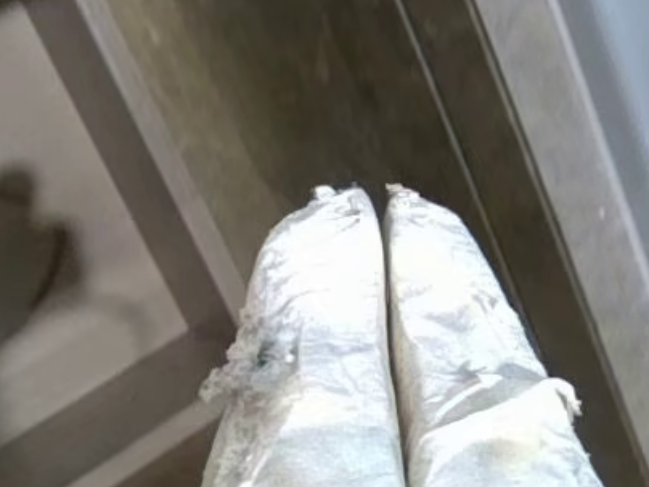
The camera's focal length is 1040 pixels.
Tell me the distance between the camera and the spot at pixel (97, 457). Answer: 68.1 cm
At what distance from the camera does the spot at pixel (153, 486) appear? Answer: 64.8 cm
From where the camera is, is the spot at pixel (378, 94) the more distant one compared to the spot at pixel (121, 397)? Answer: No
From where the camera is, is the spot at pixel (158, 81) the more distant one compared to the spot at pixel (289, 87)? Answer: Yes
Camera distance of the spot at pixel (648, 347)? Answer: 59.4 cm
